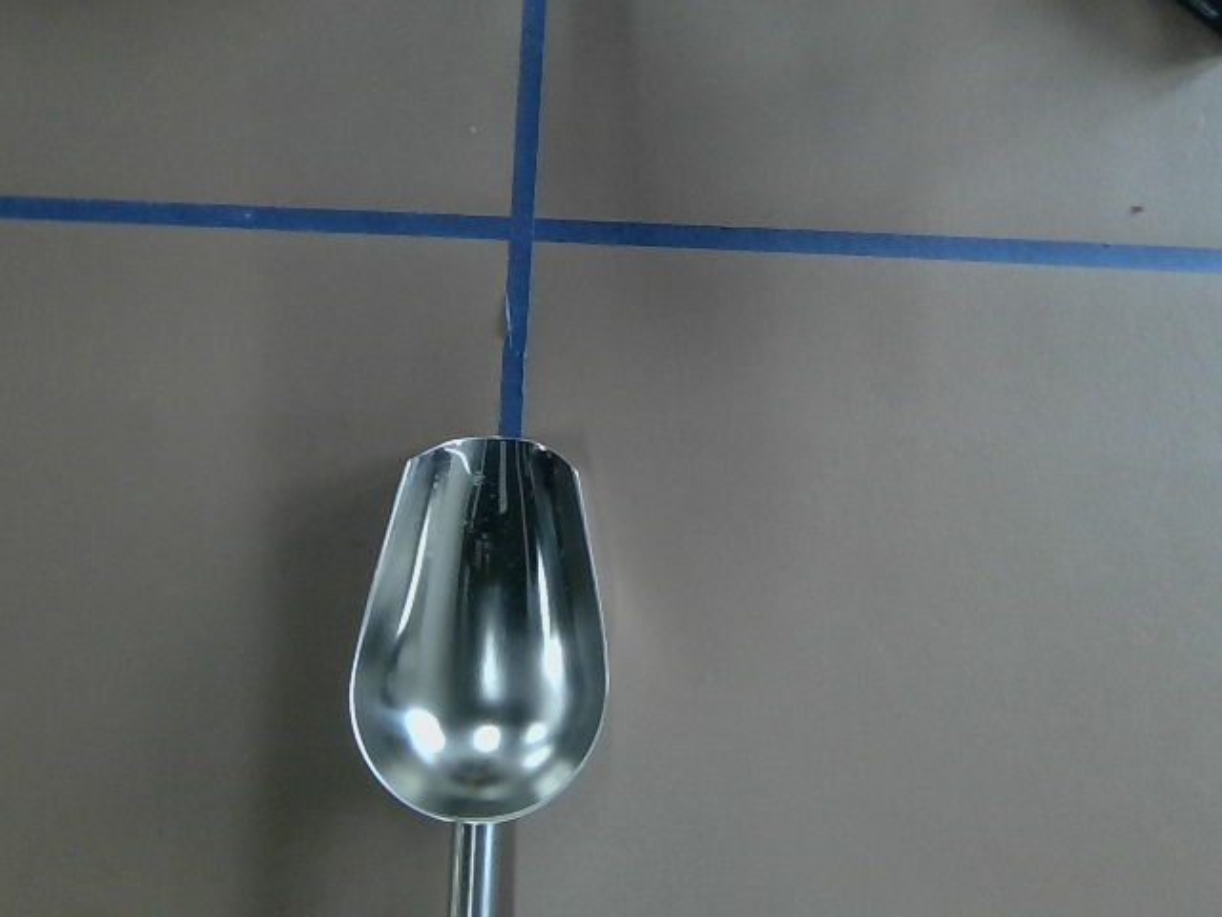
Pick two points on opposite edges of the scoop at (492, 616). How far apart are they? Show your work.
True size ≈ 15.0 cm
Opposite edges: (453, 822), (526, 439)
Size in pixels = √((526 − 453)² + (822 − 439)²) = 390 px
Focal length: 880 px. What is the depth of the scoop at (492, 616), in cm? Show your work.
Distance = focal length × true size / size in pixels = 880 × 15.0 / 390 = 33.8 cm
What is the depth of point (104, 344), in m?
0.38
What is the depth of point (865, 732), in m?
0.37
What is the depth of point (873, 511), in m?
0.38
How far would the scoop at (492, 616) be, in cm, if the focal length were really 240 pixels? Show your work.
Distance = focal length × true size / size in pixels = 240 × 15.0 / 390 = 9.2 cm
